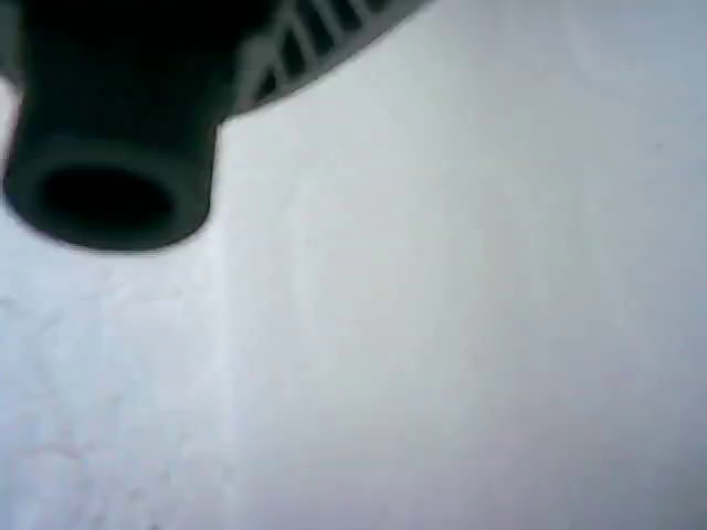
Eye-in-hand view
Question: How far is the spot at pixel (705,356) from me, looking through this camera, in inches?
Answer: 9.4 in

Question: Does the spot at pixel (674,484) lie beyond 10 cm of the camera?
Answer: Yes

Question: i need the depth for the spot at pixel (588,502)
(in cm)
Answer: 26.5 cm

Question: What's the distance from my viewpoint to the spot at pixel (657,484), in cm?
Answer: 25.9 cm

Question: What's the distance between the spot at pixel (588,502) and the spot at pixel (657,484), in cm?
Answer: 3.6 cm

